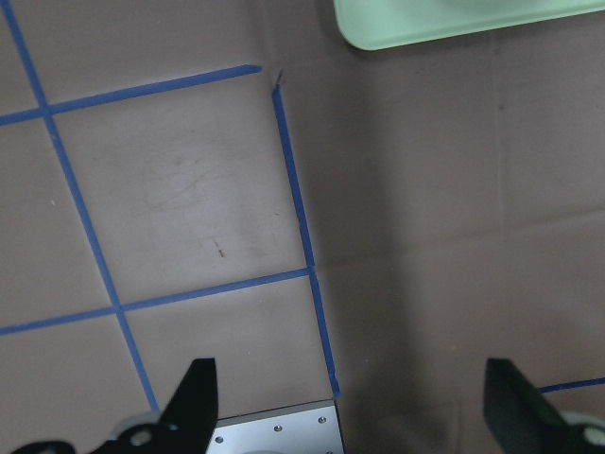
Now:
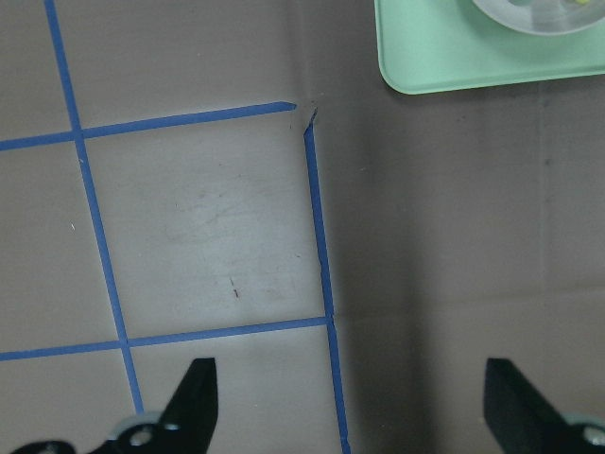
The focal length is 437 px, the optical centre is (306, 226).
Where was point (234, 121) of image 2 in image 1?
[203, 87]
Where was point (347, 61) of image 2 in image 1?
[308, 21]
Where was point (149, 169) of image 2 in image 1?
[123, 141]
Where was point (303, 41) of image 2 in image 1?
[264, 2]
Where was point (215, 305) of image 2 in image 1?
[201, 266]
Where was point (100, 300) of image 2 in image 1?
[89, 271]
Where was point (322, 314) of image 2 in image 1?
[304, 266]
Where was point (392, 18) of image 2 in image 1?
out of view
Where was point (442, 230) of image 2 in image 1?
[408, 178]
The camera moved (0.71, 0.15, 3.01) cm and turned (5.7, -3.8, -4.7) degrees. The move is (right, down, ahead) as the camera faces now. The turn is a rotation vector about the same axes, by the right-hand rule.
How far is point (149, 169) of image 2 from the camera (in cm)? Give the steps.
In image 1: (123, 141)
Lens distortion: small
Corrected for the turn = (123, 141) rotated by (-5.7, 3.8, 4.7) degrees = (164, 174)
Shift in x = 164 - 149 = 15 px
Pixels from centre = 164 - 306 = -142 px
Depth = (focal length * move right - pixels from centre * move ahead) / shift = (437 * 0.71 - (-142) * 3.01) / 15 = (310.27 - (-427.42)) / 15 = 737.69 / 15 = 49.2 cm
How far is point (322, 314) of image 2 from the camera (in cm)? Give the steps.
In image 1: (304, 266)
Lens distortion: small
Corrected for the turn = (304, 266) rotated by (-5.7, 3.8, 4.7) degrees = (328, 311)
Shift in x = 328 - 322 = 6 px, too small to triangulate
Estimated depth ≈ 53.1 cm
